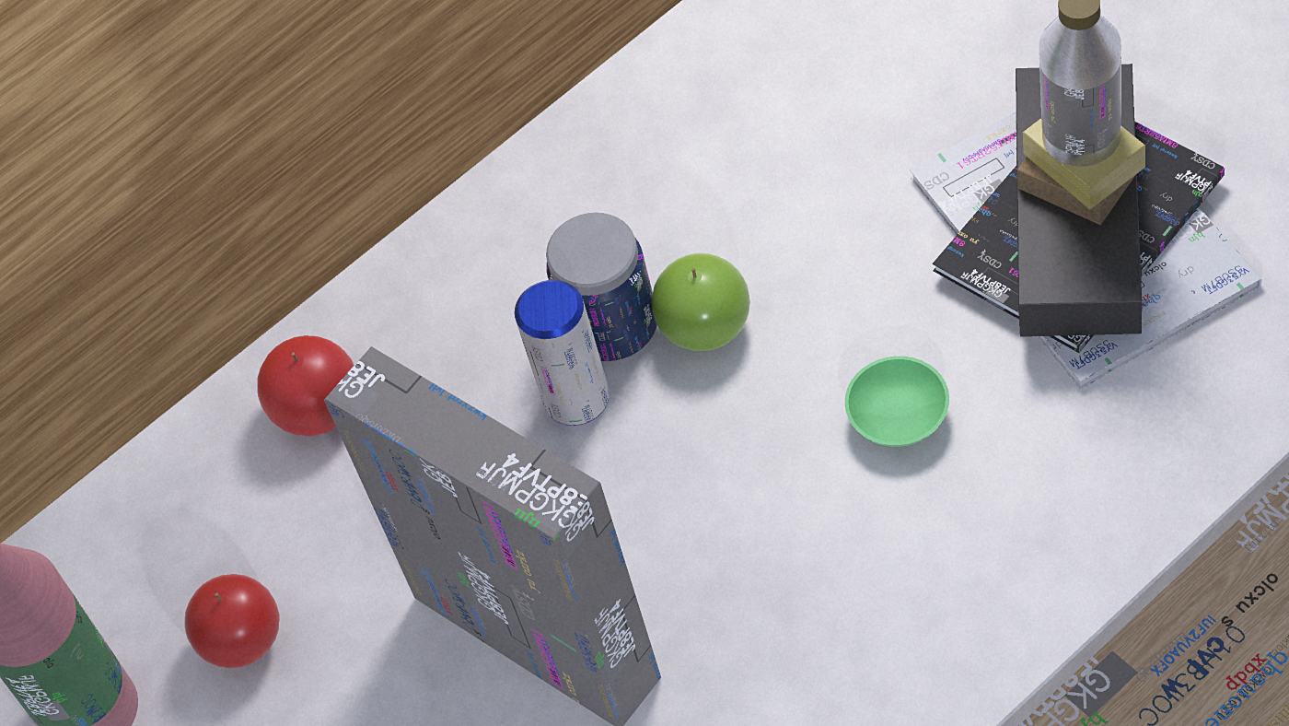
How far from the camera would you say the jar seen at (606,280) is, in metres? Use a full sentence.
Seen from the camera, the jar seen at (606,280) lies at a depth of 2.11m.
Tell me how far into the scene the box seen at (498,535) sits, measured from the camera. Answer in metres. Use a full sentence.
From the lens, the box seen at (498,535) is about 1.85m away.
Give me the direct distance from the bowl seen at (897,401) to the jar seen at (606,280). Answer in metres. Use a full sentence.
distance from the bowl seen at (897,401) to the jar seen at (606,280) is roughly 0.24m
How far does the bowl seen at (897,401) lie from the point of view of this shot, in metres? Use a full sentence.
The estimated depth of the bowl seen at (897,401) from the camera is 2.13m.
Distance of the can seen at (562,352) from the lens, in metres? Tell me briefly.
The camera depth at the can seen at (562,352) is 2.08m.
